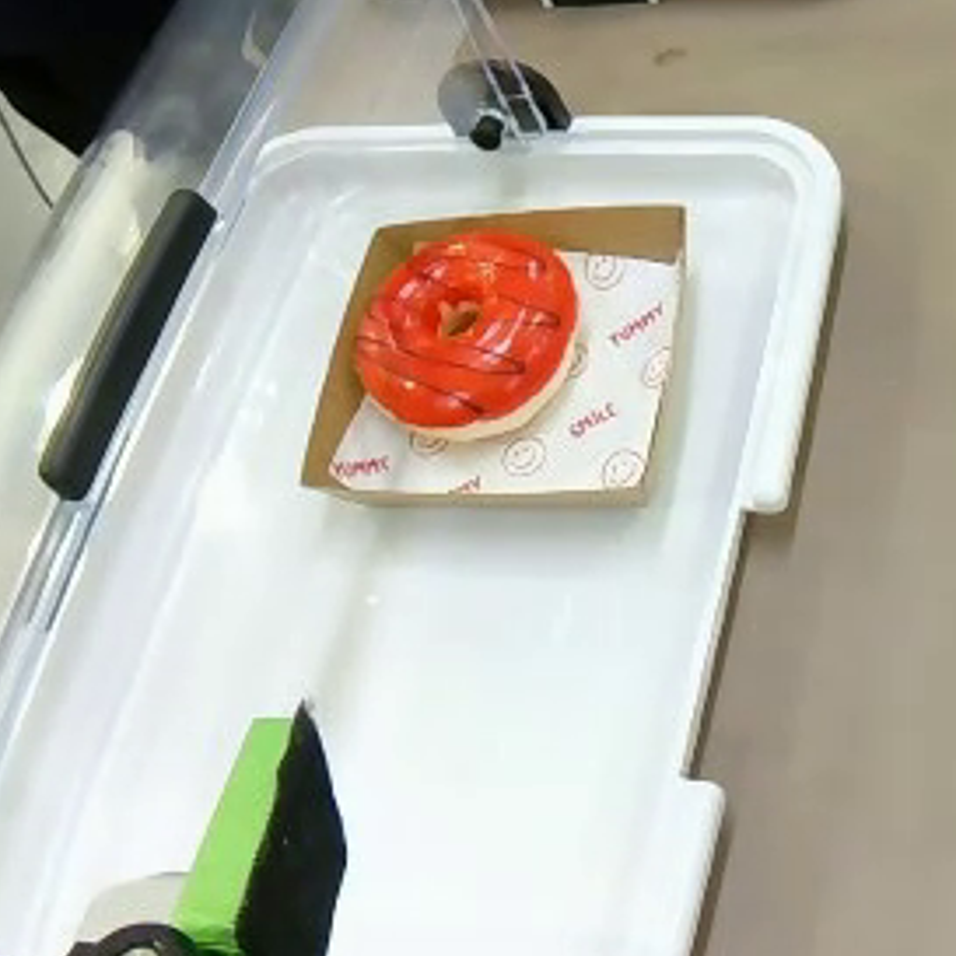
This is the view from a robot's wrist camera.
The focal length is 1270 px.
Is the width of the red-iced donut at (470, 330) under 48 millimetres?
no
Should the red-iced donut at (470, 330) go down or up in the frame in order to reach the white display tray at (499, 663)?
down
